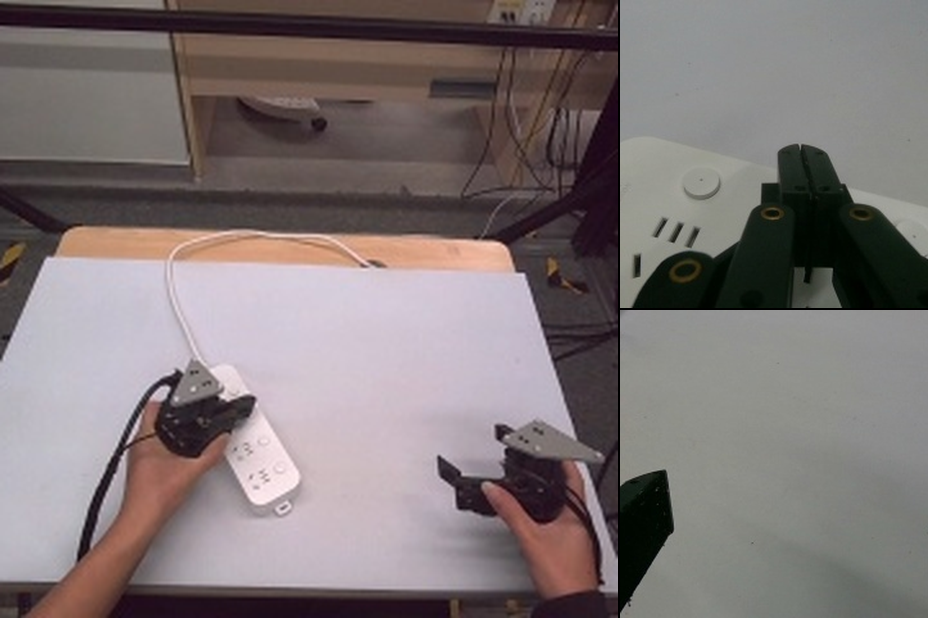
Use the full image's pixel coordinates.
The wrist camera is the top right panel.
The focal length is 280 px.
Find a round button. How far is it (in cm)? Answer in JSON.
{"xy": [701, 184], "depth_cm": 11.0}
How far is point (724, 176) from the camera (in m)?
0.115
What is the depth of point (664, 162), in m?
0.117
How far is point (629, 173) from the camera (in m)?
0.112
